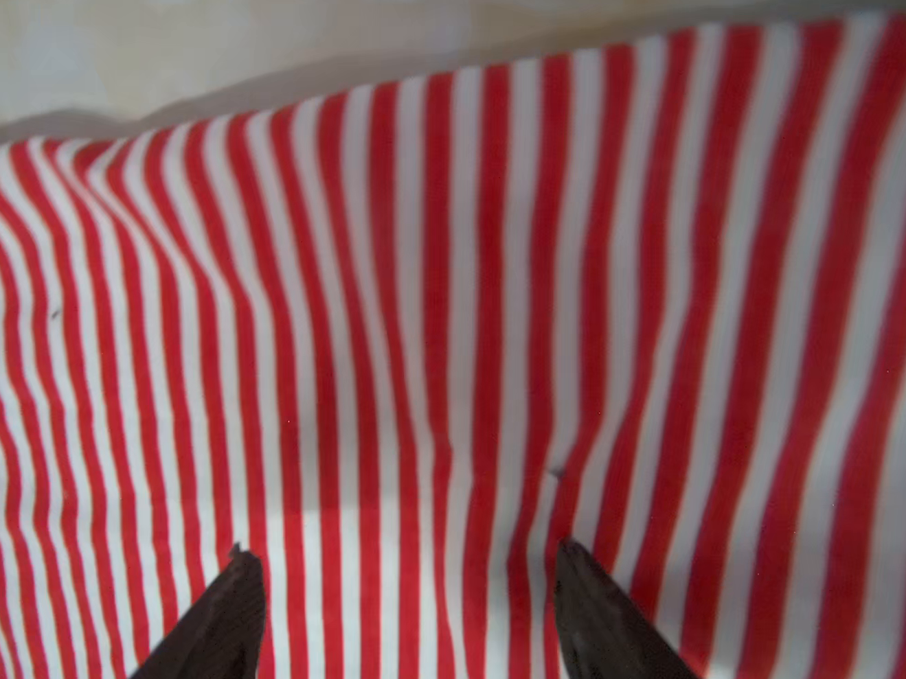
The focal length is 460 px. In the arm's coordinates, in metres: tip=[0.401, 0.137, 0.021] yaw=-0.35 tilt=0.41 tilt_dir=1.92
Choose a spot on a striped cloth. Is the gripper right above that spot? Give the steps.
Striped cloth: at (665, 298)
Spot straight below the gripper: (413, 545)
Offset right in the picture ≈ 0.047 m
Offset up in the picture ≈ 0.053 m
Picture right, in the arm's axes = (cos(yaw), sin(yaw)) = (cos(-0.35), sin(-0.35)) = (0.939, -0.343)
Picture up, in the arm's axes = (-sin(yaw), cos(yaw)) = (0.343, 0.939)
Move = offset right · picture right + offset up · picture up = 0.047 · (0.939, -0.343) + 0.053 · (0.343, 0.939) = (0.062, 0.034) m
New position = tip + move = (0.401, 0.137) + (0.062, 0.034) = (0.463, 0.171) m
Length of the move = √(0.062² + 0.034²) = 0.071 m
Lined up (within 0.02 m)? 0.071 ≥ 0.02, so no
